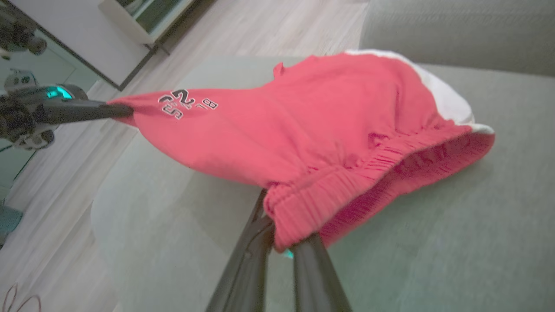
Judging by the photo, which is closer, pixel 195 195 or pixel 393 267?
pixel 393 267

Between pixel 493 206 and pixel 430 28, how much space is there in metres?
0.325

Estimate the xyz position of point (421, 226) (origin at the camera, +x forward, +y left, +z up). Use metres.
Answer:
(0.170, -0.117, -0.043)

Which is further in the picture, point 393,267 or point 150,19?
point 150,19

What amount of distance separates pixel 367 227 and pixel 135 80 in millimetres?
2668

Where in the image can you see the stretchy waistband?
(347, 190)

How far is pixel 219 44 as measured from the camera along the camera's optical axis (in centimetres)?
159.4

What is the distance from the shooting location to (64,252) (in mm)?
1297

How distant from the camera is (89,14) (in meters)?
1.570

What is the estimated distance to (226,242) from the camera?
0.249 metres

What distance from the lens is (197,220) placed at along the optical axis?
0.290m

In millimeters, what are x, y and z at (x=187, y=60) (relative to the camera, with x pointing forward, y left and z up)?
(1749, 748, 931)

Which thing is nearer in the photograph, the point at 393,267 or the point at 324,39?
the point at 393,267

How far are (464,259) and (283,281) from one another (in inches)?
5.65

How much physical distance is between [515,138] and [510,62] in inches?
8.43

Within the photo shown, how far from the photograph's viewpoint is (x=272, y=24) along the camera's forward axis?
4.461ft

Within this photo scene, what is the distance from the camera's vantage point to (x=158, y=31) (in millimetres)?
1763

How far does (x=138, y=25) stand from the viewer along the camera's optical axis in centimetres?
164.3
